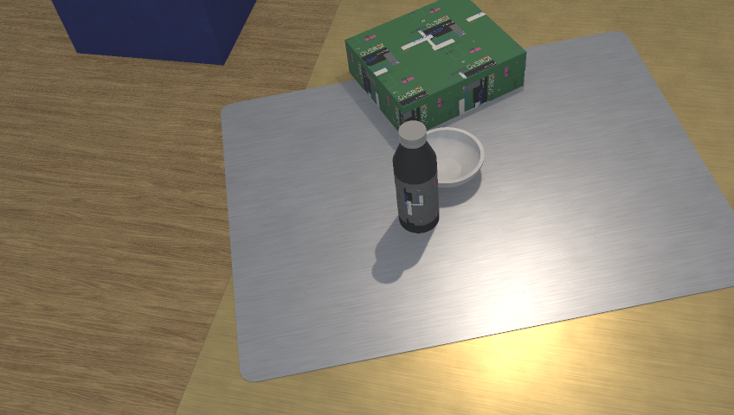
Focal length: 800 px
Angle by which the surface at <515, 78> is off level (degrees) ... 90
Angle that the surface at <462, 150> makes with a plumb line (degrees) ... 51
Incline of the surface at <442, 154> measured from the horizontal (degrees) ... 30
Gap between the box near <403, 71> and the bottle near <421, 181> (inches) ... 4.2
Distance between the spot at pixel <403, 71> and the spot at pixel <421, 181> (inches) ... 8.9
